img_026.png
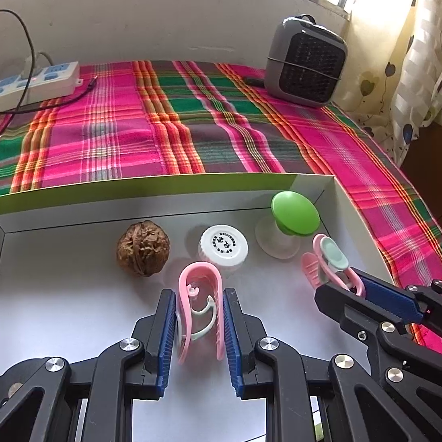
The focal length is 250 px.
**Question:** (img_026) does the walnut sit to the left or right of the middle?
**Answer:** Left.

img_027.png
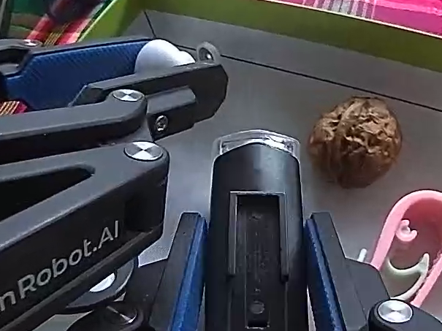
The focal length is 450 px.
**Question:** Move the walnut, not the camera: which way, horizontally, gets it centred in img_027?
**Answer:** Left.

